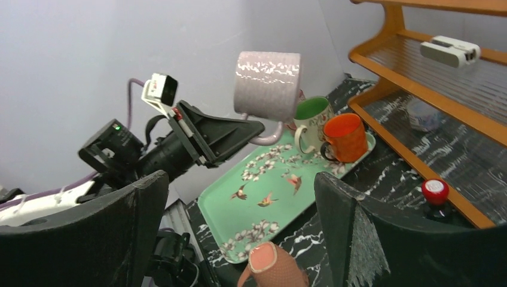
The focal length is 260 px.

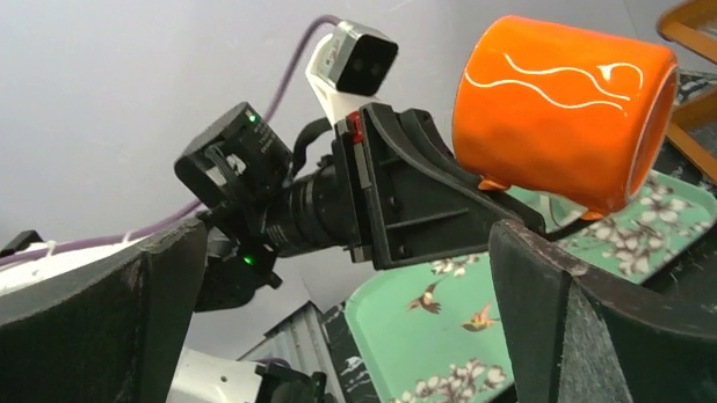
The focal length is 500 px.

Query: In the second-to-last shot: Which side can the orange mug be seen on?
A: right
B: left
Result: A
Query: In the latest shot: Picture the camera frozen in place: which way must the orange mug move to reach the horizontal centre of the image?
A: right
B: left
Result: B
